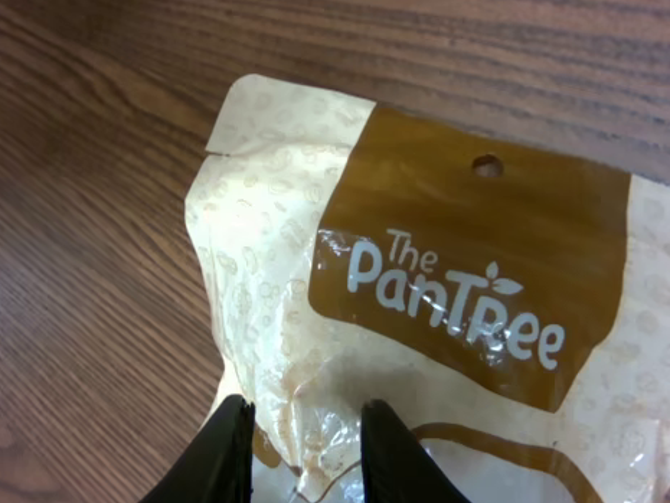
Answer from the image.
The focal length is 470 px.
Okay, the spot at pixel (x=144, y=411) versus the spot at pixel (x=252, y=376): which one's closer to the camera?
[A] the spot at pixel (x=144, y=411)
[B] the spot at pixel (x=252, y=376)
B
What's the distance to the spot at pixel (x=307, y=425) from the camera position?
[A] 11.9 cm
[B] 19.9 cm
A
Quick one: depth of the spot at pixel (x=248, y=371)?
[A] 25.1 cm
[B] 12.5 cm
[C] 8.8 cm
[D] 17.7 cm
B
